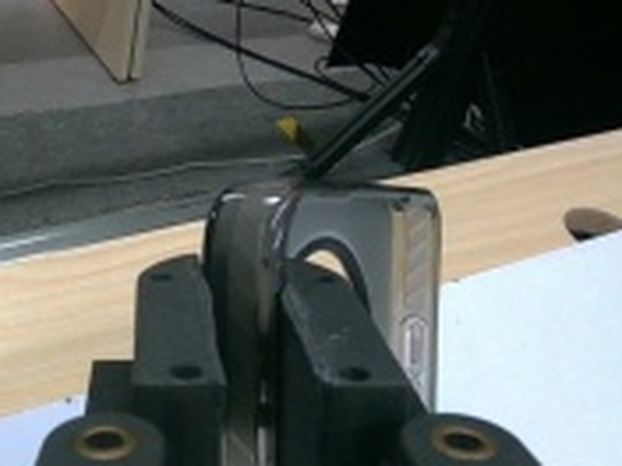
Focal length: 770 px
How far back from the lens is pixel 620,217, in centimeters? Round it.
52
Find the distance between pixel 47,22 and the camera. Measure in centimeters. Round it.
192
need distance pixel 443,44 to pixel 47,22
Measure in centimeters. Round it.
102
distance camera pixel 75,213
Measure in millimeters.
1395
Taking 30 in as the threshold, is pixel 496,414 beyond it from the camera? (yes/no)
No.
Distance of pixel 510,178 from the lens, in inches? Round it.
21
